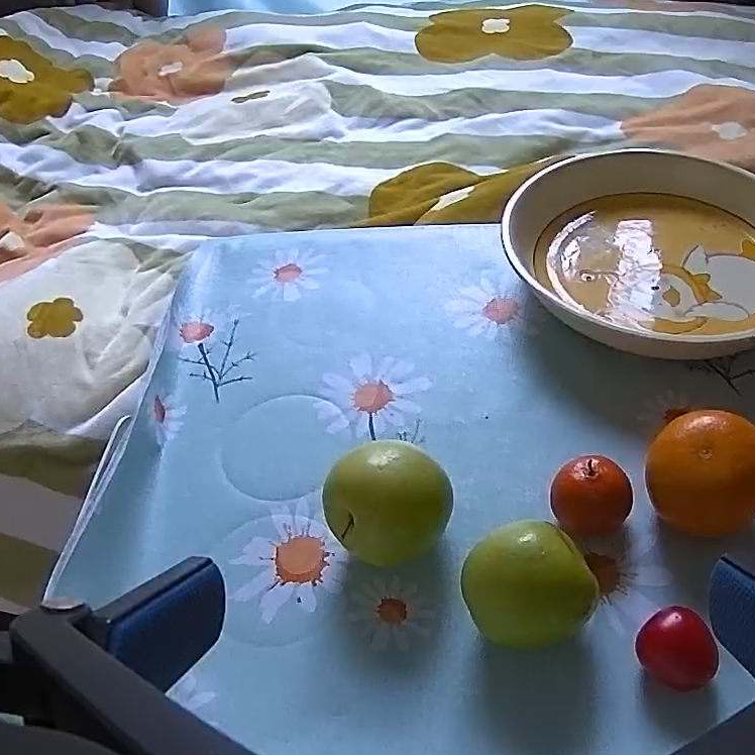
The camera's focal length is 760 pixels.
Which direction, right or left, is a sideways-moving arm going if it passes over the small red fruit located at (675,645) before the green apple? left
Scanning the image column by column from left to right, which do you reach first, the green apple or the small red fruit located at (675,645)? the green apple
